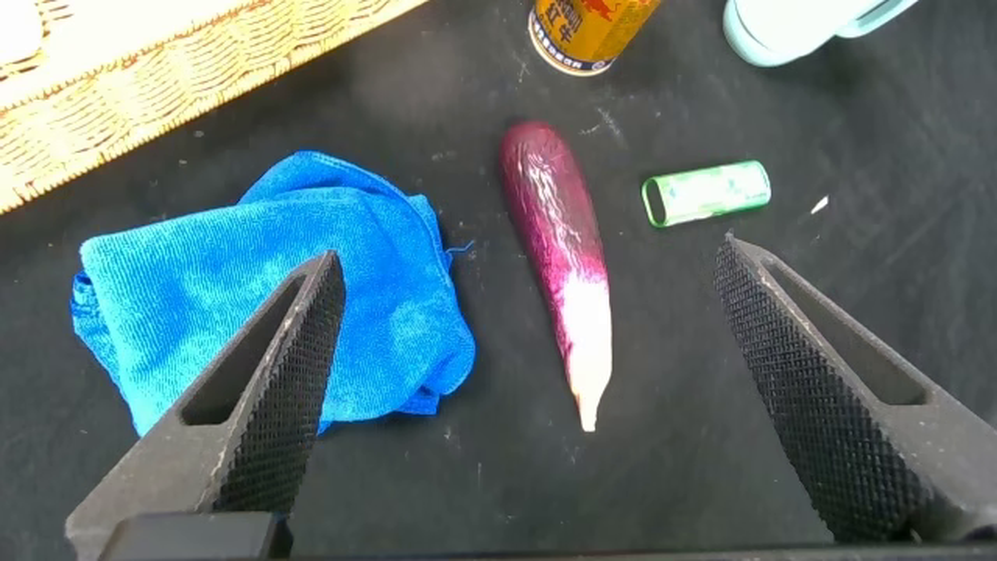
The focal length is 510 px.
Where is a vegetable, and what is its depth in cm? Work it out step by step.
Position in the image: (549, 200)
Opposite edges: (523, 123), (608, 380)
Span in the image = √((608 − 523)² + (380 − 123)²) = 271 px
True span ≈ 14.9 cm
Depth = focal length × true span ÷ span in the image = 510 × 14.9 ÷ 271 = 28.0 cm
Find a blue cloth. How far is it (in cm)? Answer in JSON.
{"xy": [178, 278], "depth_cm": 19.3}
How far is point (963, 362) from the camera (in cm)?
35.7
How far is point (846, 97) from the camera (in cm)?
38.8
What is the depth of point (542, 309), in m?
0.290
